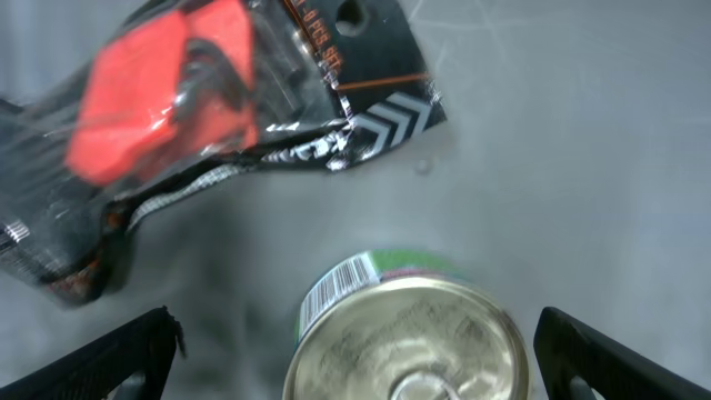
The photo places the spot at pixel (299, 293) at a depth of 13.7 centimeters.
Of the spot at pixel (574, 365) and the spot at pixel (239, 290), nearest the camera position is the spot at pixel (574, 365).
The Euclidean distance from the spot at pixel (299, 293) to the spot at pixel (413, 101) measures 8.3 centimeters.
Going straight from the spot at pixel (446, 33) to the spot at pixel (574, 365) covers 10.9 centimeters.
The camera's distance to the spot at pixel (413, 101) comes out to 13.1 centimeters.
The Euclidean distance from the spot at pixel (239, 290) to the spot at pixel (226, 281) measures 0.6 centimeters.
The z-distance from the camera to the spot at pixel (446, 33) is 12.8 centimeters.
